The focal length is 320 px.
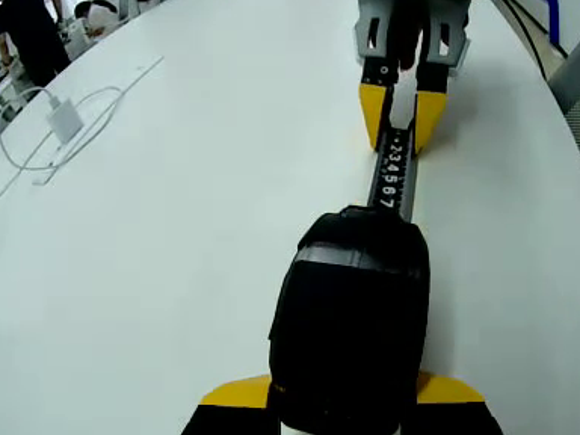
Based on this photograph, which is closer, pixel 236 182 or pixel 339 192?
pixel 339 192

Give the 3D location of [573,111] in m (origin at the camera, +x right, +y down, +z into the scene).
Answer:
(0.309, -0.128, 0.238)

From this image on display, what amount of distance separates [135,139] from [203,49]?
0.230 metres

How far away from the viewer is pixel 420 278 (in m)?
0.075

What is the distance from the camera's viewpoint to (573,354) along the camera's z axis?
11.1cm

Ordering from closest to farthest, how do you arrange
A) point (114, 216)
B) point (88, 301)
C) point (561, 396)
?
1. point (561, 396)
2. point (88, 301)
3. point (114, 216)

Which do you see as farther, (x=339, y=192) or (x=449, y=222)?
(x=339, y=192)

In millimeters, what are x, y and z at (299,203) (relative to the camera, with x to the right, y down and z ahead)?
(6, -10, 214)

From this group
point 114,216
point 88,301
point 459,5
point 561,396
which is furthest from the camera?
point 114,216

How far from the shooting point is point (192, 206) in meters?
0.234

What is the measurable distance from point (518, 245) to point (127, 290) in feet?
0.857

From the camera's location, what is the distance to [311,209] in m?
0.209

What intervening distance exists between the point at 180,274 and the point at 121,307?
0.052m

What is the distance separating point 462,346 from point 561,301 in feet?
0.233

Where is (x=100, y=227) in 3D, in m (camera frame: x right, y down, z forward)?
(-0.169, 0.007, 0.247)

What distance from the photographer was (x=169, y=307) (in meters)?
0.187

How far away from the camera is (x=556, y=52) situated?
1673 mm

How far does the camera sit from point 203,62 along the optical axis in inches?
16.21

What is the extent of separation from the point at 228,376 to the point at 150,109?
0.328 m

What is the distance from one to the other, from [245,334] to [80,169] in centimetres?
29.6

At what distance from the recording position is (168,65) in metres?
0.445

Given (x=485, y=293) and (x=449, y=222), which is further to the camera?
(x=449, y=222)

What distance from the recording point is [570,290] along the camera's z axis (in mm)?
132
